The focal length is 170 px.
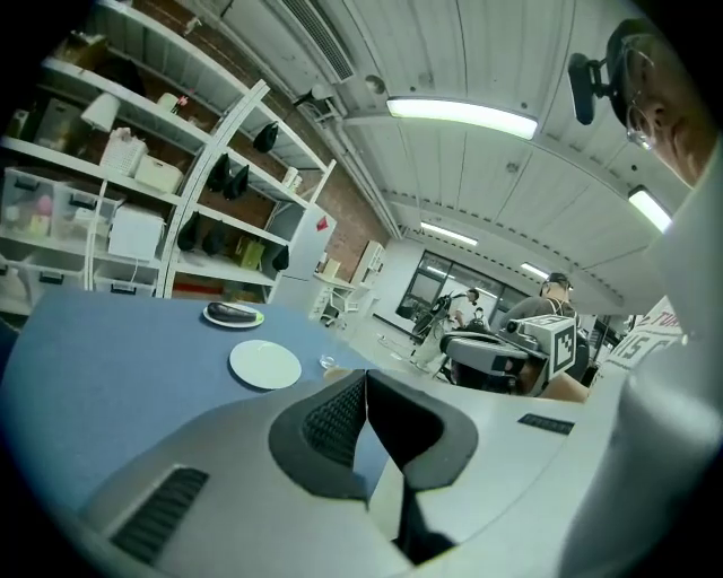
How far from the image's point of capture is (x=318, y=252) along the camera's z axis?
6.502 ft

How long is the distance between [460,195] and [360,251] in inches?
95.01

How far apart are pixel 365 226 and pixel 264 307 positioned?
11.454 feet

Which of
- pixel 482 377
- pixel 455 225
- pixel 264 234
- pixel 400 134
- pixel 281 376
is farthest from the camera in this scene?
pixel 455 225

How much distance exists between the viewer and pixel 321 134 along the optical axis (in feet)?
5.86

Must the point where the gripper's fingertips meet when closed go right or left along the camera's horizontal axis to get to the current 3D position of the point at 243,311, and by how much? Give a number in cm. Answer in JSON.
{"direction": "left", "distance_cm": 33.4}

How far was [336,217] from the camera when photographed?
2831mm

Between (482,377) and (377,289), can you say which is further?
(377,289)

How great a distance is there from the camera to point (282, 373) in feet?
1.04

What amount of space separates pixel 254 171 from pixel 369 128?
1.76m

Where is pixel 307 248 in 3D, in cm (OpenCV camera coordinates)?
(-60.9, -41.7, 182.1)

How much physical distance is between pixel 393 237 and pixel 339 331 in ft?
11.60

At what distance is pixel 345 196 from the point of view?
2785 mm

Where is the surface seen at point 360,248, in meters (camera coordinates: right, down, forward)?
(-0.043, -0.892, 3.990)

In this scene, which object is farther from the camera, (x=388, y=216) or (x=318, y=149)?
(x=388, y=216)

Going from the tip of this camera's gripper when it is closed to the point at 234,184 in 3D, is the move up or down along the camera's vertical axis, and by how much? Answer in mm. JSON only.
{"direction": "up", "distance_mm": 731}

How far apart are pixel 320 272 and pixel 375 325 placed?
2.05 meters

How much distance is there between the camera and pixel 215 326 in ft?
1.09

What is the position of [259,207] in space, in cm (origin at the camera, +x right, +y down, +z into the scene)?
(-117.8, -90.5, 167.1)

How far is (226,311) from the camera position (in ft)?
1.19

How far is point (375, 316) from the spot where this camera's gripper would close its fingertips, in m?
5.12

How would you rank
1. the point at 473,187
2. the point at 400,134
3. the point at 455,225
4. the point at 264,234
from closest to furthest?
1. the point at 264,234
2. the point at 400,134
3. the point at 473,187
4. the point at 455,225

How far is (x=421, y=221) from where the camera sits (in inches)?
128.18

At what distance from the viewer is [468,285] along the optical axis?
4.40 metres

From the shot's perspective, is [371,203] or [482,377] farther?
[371,203]

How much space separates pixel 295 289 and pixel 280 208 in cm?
96.4

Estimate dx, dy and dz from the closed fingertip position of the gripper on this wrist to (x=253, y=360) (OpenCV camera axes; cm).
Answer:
(-23.7, 10.3, 19.7)
